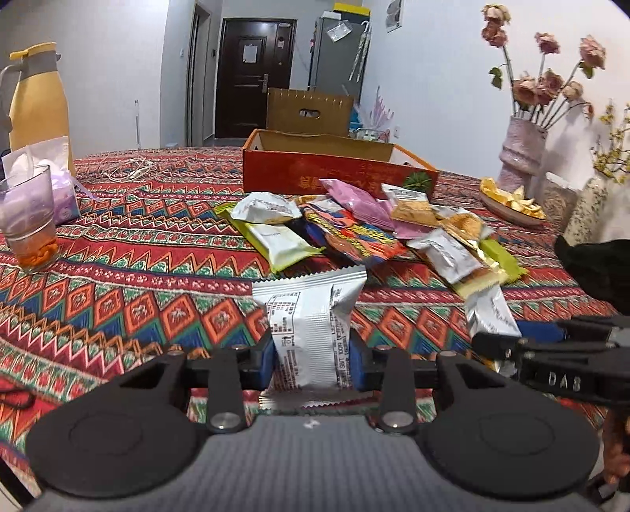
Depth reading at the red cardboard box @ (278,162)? around 42.6cm
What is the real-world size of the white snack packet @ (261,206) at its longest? around 7.3cm
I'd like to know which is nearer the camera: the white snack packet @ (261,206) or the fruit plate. the white snack packet
